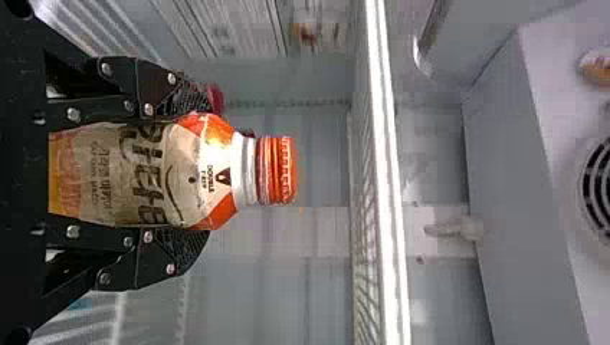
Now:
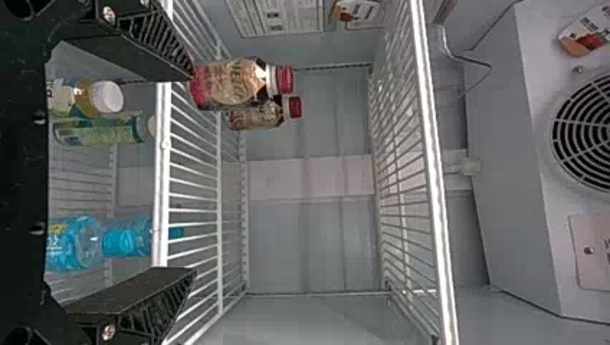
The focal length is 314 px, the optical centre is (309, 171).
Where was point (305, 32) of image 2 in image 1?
[265, 58]
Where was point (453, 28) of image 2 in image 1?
[445, 57]
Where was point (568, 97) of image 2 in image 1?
[601, 141]
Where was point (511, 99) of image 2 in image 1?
[520, 144]
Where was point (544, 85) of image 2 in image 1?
[564, 126]
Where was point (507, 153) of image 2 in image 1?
[518, 214]
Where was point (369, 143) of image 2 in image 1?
[346, 191]
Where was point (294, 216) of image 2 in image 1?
[249, 280]
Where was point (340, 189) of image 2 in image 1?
[308, 247]
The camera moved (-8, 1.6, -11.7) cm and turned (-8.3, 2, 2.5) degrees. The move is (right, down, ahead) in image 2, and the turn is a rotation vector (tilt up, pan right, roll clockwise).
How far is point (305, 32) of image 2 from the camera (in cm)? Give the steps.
In image 1: (265, 58)
Lens distortion: small
With the camera's turn undone = (265, 58) rotated by (8.3, -2, -2.5) degrees = (244, 5)
Shift in x = 244 - 305 = -61 px
Pixels from centre = 244 - 309 = -65 px
Depth = (focal length * move right - pixels from centre * move ahead) / shift = (314 * (-8) - (-65) * (-11.7)) / (-61) = (-2512 - 760.5) / (-61) = -3272.5 / (-61) = 53.6 cm
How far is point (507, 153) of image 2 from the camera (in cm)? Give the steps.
In image 1: (518, 214)
Lens distortion: small
With the camera's turn undone = (518, 214) rotated by (8.3, -2, -2.5) degrees = (502, 159)
Shift in y = 159 - 153 = 6 px, too small to triangulate
Estimated depth ≈ 51.4 cm
